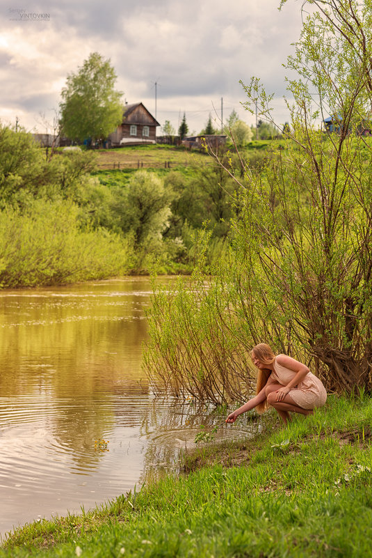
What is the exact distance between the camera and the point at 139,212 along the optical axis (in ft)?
167

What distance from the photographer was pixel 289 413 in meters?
7.45

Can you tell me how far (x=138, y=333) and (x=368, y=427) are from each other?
1228 centimetres

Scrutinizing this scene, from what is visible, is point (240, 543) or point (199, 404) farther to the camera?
point (199, 404)

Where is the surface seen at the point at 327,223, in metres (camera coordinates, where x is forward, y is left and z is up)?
(8.01, -1.87, 0.73)

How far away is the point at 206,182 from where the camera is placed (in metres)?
57.1

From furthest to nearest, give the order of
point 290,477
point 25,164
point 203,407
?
1. point 25,164
2. point 203,407
3. point 290,477

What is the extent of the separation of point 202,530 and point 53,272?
103 ft

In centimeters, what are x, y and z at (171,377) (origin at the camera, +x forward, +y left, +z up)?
(1095, 26, -179)

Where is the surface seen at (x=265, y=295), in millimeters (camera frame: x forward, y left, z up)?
(8594, -1125, -237)

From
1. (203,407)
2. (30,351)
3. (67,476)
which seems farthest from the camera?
(30,351)

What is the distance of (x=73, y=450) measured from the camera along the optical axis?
24.4ft

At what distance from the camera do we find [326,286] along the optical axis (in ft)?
25.4

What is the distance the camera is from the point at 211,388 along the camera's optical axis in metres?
9.74

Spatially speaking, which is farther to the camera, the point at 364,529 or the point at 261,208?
the point at 261,208

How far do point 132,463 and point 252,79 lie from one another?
5.37 metres

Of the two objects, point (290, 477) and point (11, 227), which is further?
point (11, 227)

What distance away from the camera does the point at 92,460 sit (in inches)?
279

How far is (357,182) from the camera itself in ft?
26.7

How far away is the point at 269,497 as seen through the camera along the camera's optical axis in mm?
4238

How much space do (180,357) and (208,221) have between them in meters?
2.41

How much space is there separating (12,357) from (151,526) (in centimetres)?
1093

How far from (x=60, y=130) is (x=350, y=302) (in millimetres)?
48165
